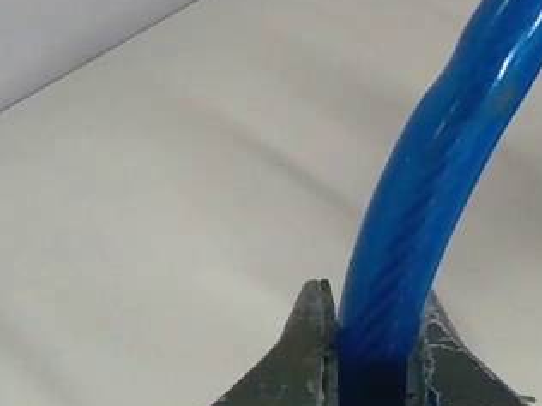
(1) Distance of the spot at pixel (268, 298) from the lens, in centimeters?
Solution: Approximately 58.0 cm
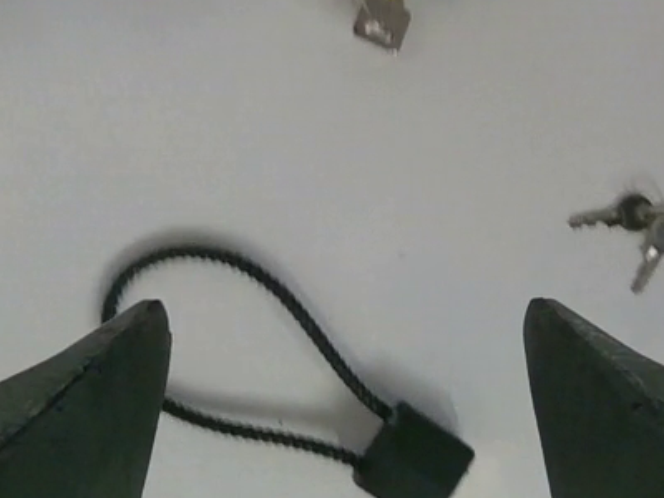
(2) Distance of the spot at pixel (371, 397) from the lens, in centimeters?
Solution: Approximately 25.7 cm
